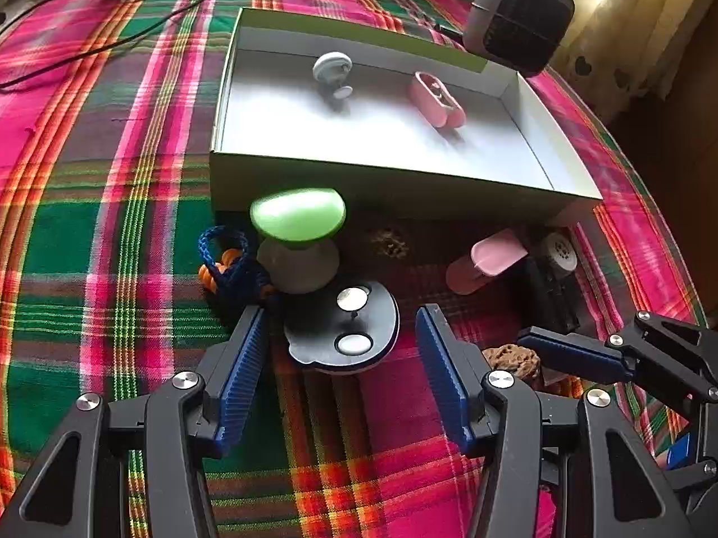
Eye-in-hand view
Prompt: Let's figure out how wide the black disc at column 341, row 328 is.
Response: 4.0 centimetres

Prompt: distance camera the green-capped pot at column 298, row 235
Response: 11.2 centimetres

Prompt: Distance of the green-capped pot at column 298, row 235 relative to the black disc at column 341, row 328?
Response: 3.4 centimetres

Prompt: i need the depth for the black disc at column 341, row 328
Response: 11.2 centimetres

